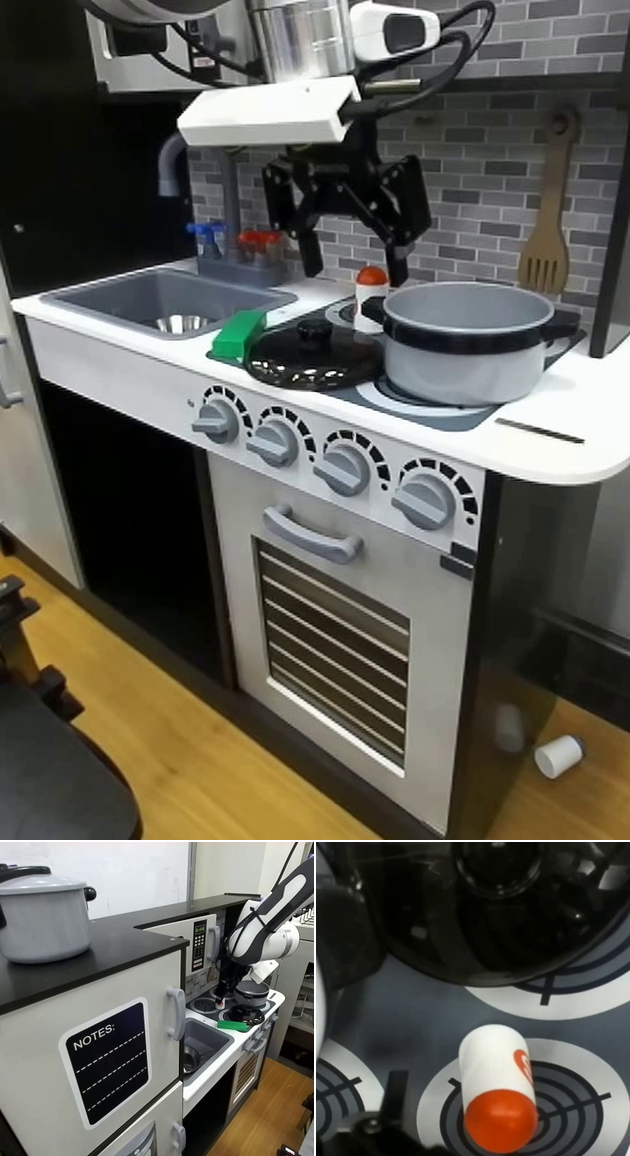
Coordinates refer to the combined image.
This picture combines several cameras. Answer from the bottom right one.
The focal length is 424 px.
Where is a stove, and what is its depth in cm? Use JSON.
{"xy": [402, 1022], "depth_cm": 20.9}
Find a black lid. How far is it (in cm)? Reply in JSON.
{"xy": [500, 911], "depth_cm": 16.4}
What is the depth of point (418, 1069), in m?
0.226
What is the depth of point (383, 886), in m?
0.160
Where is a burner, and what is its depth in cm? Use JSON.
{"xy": [569, 1128], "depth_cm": 24.6}
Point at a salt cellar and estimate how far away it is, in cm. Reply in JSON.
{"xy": [498, 1087], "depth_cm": 17.2}
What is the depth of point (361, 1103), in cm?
24.0
